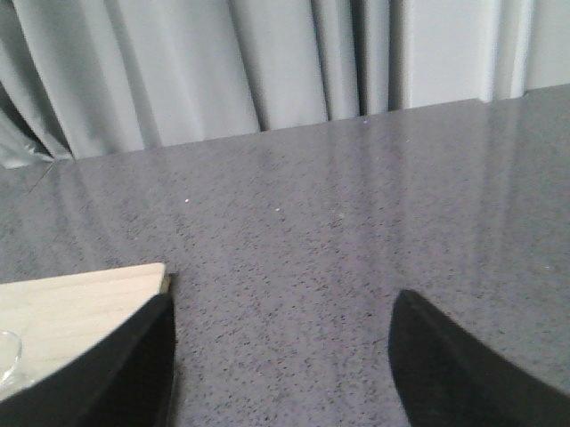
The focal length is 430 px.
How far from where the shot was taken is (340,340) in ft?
1.04

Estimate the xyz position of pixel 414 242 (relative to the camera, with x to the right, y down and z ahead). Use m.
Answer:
(0.117, 0.036, 0.405)

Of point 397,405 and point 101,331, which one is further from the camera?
point 101,331

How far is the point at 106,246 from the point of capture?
45.7 cm

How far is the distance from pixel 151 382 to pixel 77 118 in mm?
646

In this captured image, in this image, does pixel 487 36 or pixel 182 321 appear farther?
pixel 487 36

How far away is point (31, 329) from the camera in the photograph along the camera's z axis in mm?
343

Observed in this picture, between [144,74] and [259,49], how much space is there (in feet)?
0.58

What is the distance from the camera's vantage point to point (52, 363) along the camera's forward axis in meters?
0.31

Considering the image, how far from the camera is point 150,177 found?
1.945ft

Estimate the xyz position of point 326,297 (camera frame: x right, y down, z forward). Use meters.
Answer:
(0.031, 0.077, 0.356)

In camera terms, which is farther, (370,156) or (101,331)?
(370,156)

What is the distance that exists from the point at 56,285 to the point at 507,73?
674 millimetres

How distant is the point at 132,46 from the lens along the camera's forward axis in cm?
63.7

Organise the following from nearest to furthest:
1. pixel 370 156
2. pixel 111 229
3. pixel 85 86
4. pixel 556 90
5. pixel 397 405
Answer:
pixel 397 405, pixel 111 229, pixel 370 156, pixel 85 86, pixel 556 90

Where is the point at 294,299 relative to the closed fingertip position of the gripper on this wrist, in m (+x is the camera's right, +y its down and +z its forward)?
(0.005, 0.047, 0.242)

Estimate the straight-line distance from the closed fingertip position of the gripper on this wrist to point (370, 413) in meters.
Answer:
0.18

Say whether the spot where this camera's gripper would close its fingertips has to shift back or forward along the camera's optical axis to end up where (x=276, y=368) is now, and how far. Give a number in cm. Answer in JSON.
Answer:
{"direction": "forward", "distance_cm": 18.4}

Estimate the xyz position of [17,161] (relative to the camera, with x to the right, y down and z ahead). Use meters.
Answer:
(-0.418, -0.065, 0.680)

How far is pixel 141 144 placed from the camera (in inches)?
27.59

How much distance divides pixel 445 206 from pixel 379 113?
0.957ft

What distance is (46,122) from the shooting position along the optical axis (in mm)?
648

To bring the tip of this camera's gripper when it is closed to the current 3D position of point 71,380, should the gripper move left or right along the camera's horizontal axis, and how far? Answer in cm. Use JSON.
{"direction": "left", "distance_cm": 3.7}

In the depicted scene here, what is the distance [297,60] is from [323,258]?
1.194 feet

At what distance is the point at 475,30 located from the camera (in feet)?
2.14

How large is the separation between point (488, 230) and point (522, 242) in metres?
0.03

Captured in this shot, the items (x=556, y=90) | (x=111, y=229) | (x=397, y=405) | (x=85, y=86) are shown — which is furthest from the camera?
(x=556, y=90)
